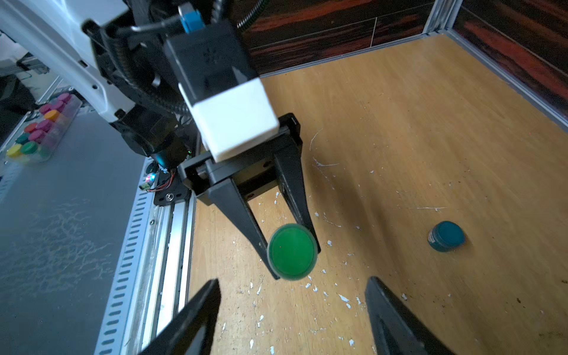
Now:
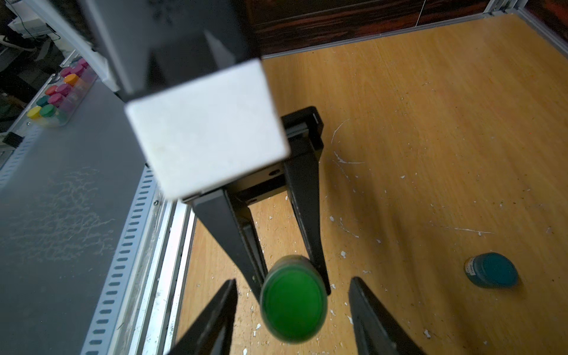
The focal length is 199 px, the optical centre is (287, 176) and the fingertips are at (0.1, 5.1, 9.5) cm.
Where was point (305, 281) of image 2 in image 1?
[300, 235]
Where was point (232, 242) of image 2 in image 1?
[241, 217]
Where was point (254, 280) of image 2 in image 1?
[260, 246]
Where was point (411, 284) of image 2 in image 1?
[387, 258]
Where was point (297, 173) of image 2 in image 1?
[285, 160]
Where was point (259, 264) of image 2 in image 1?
[261, 239]
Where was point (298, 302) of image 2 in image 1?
[296, 250]
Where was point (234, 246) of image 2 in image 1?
[243, 220]
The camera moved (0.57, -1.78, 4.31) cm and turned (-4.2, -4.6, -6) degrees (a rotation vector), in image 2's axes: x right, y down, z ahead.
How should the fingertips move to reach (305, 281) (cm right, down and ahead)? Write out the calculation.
Match in image 1: (300, 235)
Lens distortion: small
Corrected for the turn = (300, 235) rotated by (4.2, 4.6, 6) degrees = (310, 222)
Parallax in y = 222 - 281 = -59 px
Pixels from centre = 222 - 176 = 46 px
Depth = (focal length * move down - pixels from centre * move ahead) / parallax = (199 * (-1.78) - 46 * 4.31) / (-59) = (-354.22 - 198.26) / (-59) = -552.48 / (-59) = 9.4 cm
Right of the camera: about 0.8 cm
Down from the camera: about 4.6 cm
From the fingertips = (right, down, depth) - fingertips = (0.8, 4.6, 9.4) - (0.1, 5.1, 9.5) = (0.7, -0.5, -0.1) cm
Between the fingers? yes
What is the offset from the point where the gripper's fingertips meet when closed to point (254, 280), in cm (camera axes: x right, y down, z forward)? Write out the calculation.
Match in image 1: (260, 246)
Lens distortion: small
Corrected for the turn = (260, 246) rotated by (4.2, 4.6, 6) degrees = (270, 227)
Parallax in y = 227 - 280 = -53 px
Pixels from centre = 227 - 176 = 51 px
Depth = (focal length * move down - pixels from centre * move ahead) / parallax = (199 * (-1.78) - 51 * 4.31) / (-53) = (-354.22 - 219.81) / (-53) = -574.03 / (-53) = 10.8 cm
Right of the camera: about -1.8 cm
Down from the camera: about 5.3 cm
From the fingertips = (right, down, depth) - fingertips = (-1.8, 5.3, 10.8) - (0.1, 5.1, 9.5) = (-1.9, 0.2, 1.3) cm
Between the fingers? maybe
